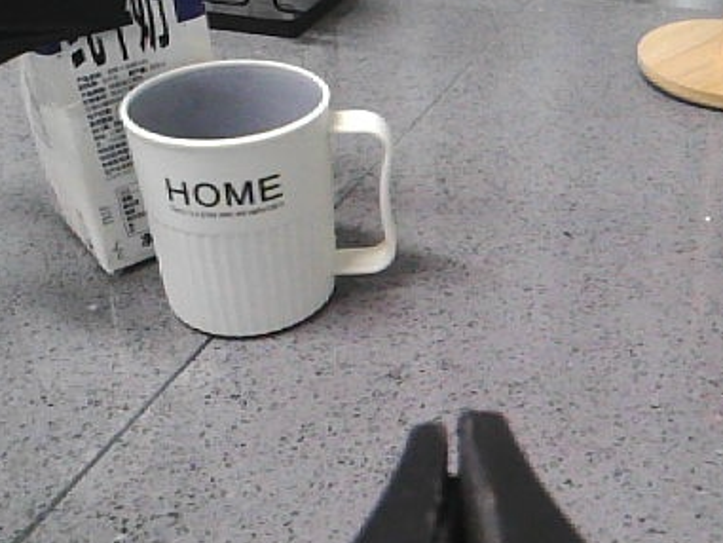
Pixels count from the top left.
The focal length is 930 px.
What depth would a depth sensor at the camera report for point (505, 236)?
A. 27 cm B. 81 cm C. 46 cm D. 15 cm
C
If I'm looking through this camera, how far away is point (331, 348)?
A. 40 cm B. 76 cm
A
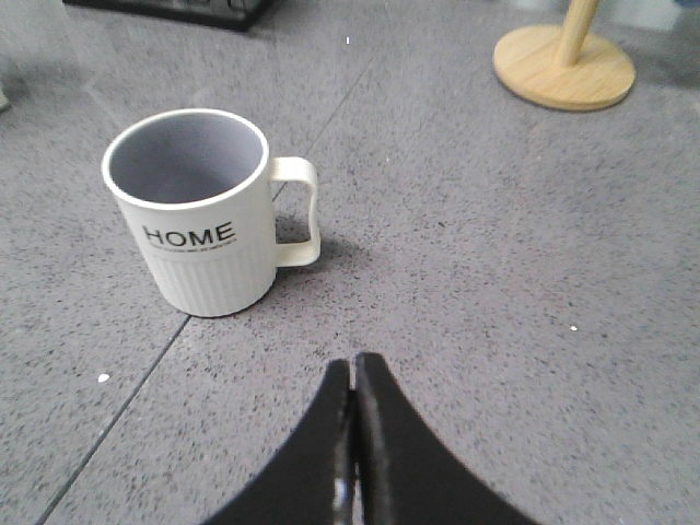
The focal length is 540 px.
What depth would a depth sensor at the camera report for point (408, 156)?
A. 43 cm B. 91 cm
A
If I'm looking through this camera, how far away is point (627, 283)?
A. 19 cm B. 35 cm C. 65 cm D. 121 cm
B
